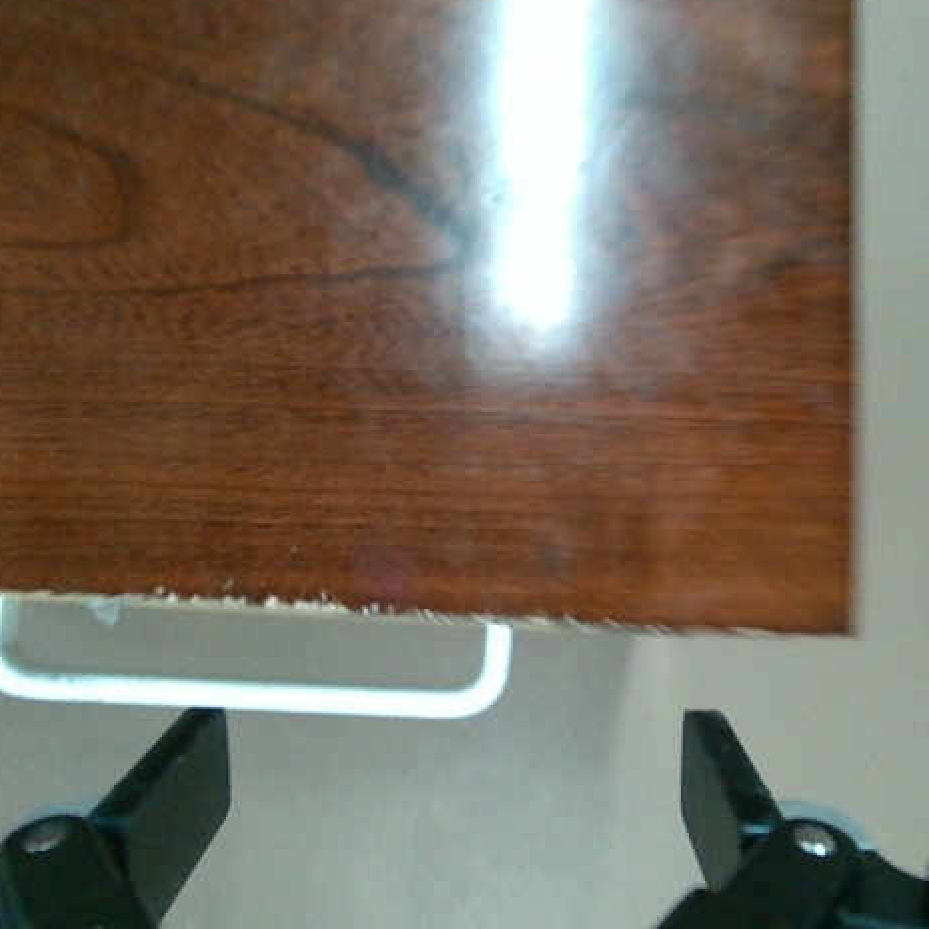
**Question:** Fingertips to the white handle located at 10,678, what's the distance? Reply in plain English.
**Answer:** Around 6.0 inches, I'd say.

